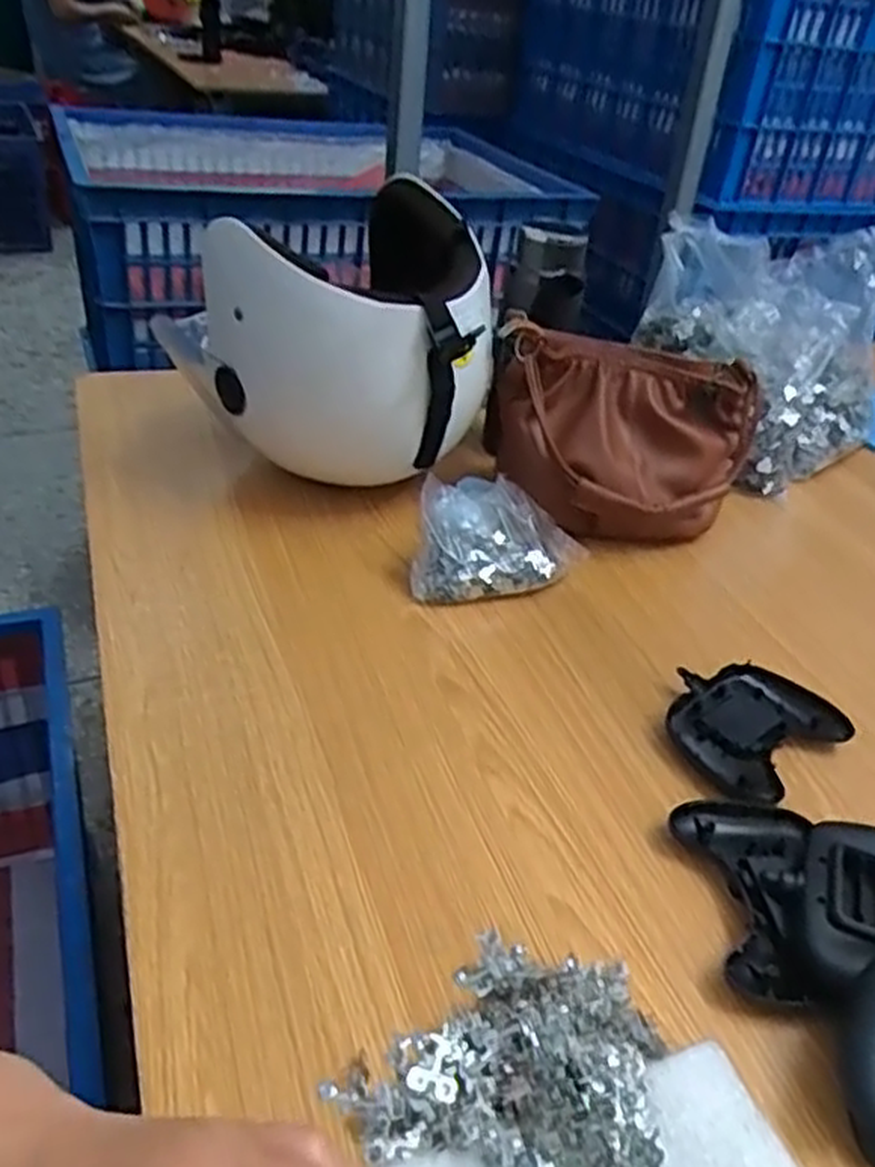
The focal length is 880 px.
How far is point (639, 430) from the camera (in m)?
0.721
